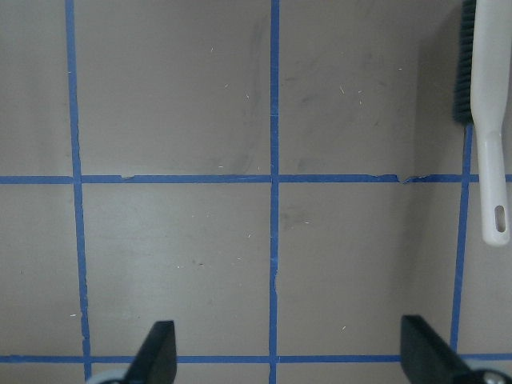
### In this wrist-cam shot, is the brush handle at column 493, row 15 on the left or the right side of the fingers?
Right, no doubt.

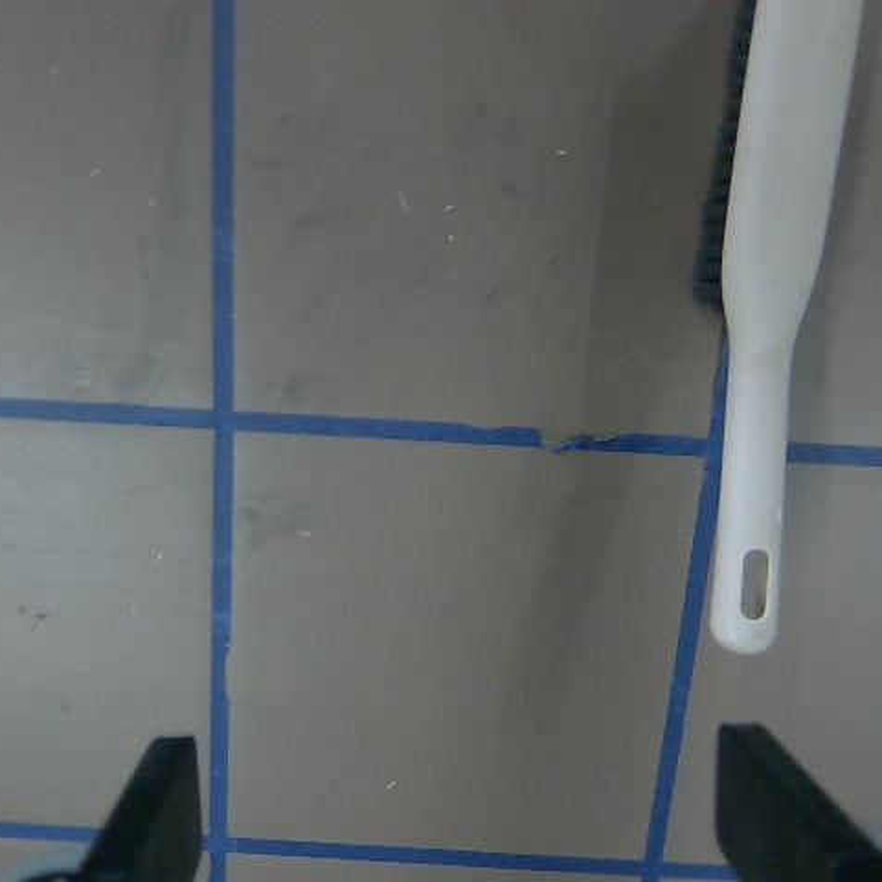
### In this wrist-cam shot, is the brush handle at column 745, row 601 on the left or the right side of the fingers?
Right, no doubt.

